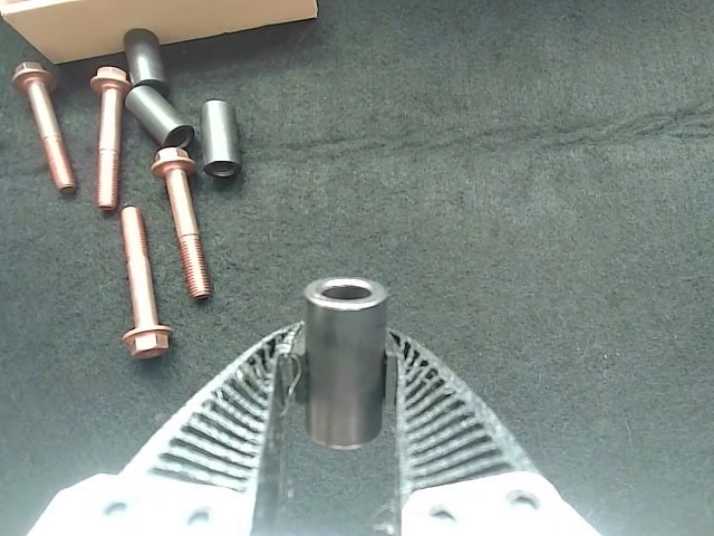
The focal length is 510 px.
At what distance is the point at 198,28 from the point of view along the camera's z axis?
0.277 metres

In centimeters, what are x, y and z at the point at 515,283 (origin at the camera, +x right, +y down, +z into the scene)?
(7.4, 1.0, 23.1)

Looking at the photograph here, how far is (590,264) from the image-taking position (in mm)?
231

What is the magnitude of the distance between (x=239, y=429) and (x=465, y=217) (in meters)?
0.177

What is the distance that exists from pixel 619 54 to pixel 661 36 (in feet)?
0.083

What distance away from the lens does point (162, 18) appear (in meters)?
0.267

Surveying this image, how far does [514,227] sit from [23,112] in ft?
0.896

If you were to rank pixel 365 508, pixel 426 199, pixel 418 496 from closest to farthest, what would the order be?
pixel 418 496
pixel 365 508
pixel 426 199

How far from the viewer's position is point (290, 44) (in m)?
0.284

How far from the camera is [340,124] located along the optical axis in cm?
26.6

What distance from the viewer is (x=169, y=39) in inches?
11.10

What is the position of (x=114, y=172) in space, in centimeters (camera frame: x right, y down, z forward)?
(-12.3, -4.5, 26.2)

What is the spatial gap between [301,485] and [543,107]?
0.213 meters

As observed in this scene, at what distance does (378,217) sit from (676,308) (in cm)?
13.7

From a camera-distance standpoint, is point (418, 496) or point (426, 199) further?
point (426, 199)

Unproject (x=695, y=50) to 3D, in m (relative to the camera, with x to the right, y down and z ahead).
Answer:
(0.178, -0.109, 0.262)

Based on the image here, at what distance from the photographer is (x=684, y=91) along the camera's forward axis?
255mm

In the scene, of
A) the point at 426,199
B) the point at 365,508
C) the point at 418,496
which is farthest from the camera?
the point at 426,199

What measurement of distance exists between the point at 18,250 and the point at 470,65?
25.3 centimetres

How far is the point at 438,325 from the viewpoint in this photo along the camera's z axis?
22.9cm

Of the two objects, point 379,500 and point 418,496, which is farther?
point 379,500

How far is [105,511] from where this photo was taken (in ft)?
0.240

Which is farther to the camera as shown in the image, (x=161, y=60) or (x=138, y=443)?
(x=161, y=60)
